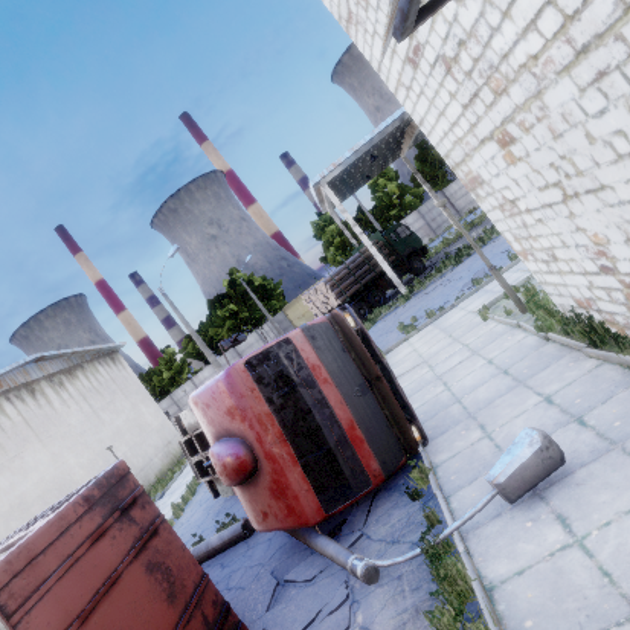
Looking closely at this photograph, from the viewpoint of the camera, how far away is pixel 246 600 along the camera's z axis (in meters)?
7.77

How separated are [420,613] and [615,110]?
194 inches

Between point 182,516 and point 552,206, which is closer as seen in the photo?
point 552,206

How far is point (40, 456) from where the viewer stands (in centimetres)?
1909

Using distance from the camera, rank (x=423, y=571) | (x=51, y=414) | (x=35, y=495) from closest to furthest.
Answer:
(x=423, y=571)
(x=35, y=495)
(x=51, y=414)

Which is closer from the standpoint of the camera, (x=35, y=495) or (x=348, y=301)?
(x=35, y=495)

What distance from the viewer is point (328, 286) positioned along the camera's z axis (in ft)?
94.9

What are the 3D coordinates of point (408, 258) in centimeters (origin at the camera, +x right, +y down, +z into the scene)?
(595, -370, 3345)

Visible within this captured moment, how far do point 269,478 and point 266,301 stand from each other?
45.6 m

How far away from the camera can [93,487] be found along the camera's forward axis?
5949 millimetres

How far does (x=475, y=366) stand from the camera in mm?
11047

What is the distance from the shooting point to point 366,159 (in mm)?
33369

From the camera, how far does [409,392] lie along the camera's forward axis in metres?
12.3

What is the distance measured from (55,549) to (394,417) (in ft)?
18.8

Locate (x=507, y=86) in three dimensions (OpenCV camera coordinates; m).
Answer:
(2.16, -2.63, 5.96)

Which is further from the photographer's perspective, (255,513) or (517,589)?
(255,513)

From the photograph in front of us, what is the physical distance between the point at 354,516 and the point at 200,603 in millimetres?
2868

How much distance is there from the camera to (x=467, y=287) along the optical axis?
19374mm

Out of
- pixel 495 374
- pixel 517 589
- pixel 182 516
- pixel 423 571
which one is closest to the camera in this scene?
pixel 517 589

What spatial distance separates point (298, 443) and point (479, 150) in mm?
6290

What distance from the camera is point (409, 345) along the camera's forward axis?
16.9 meters

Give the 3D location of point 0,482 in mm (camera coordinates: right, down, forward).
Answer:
(-11620, 6220, 16681)

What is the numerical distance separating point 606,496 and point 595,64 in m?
4.07
